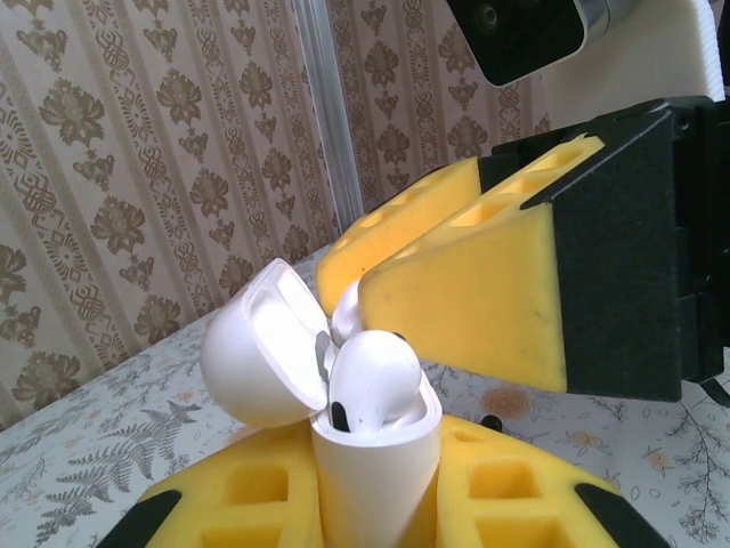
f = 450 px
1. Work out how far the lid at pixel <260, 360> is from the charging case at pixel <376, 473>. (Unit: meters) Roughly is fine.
They're about 0.02 meters apart.
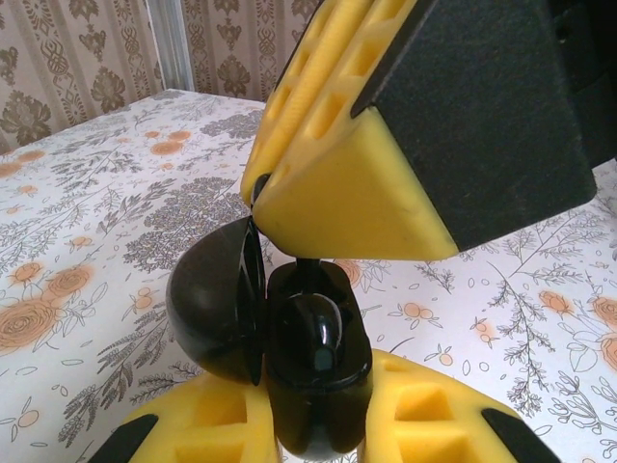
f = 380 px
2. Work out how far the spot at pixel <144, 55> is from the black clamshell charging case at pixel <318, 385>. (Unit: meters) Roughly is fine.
They're about 0.73 meters apart.
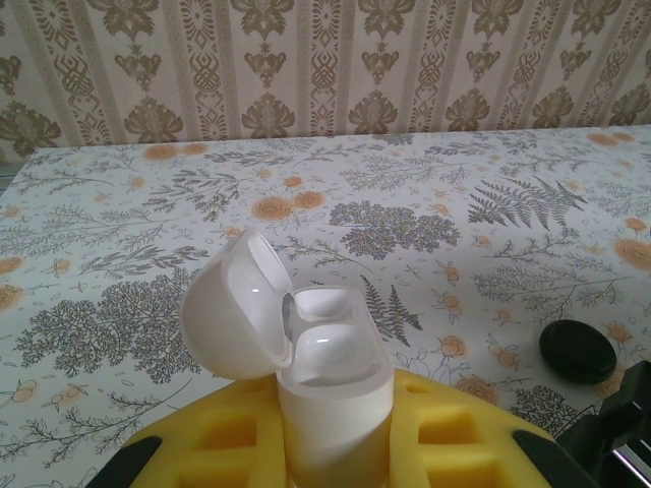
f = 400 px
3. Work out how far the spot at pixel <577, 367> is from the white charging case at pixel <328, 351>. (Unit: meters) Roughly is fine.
They're about 0.26 meters apart.
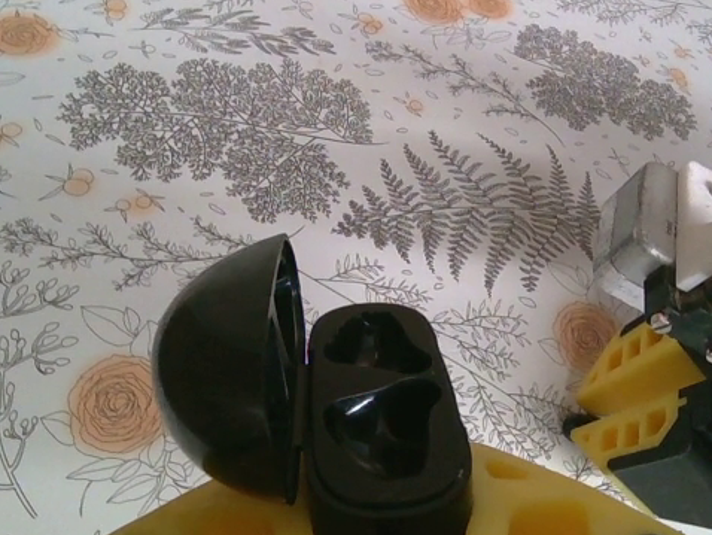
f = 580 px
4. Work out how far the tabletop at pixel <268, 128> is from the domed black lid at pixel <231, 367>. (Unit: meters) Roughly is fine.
They're about 0.26 meters apart.
